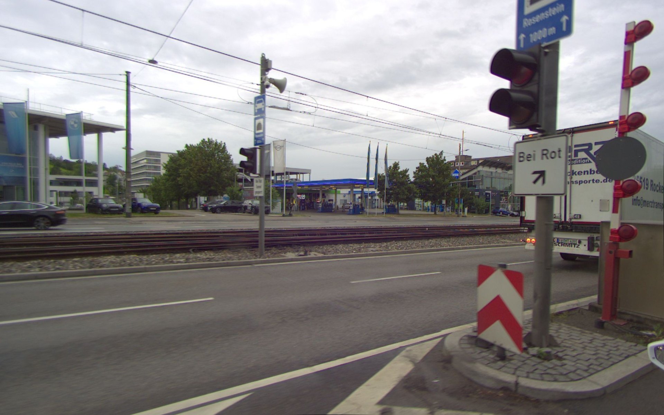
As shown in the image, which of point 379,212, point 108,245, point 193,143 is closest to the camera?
point 108,245

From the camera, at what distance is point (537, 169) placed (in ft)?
11.8

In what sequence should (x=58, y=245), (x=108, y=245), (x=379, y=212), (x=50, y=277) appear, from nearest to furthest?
(x=50, y=277)
(x=58, y=245)
(x=108, y=245)
(x=379, y=212)

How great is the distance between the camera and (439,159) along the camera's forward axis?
56.0 meters

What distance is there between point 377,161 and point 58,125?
37900mm

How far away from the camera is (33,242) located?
10764 millimetres

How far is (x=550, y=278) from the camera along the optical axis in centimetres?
843

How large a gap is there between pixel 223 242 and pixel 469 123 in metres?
9.65

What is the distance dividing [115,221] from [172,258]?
18031 mm

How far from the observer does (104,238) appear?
1174 centimetres

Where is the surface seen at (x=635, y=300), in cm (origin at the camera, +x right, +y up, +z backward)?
(433, -125, -490)

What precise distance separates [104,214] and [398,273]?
26.8 meters

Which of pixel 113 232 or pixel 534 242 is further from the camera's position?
pixel 113 232

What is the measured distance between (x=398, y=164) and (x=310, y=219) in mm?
23595

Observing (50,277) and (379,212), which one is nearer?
(50,277)

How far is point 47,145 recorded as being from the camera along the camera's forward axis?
35.5 meters

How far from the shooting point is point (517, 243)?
1055 cm

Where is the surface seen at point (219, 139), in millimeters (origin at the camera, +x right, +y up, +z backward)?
(-19478, 11450, -57860)

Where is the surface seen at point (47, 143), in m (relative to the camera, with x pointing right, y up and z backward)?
(-29.94, 6.64, -35.46)

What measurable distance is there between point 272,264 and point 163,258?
2.86m

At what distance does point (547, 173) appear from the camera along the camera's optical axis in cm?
351

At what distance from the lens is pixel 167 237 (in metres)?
12.7

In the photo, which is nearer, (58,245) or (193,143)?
(58,245)
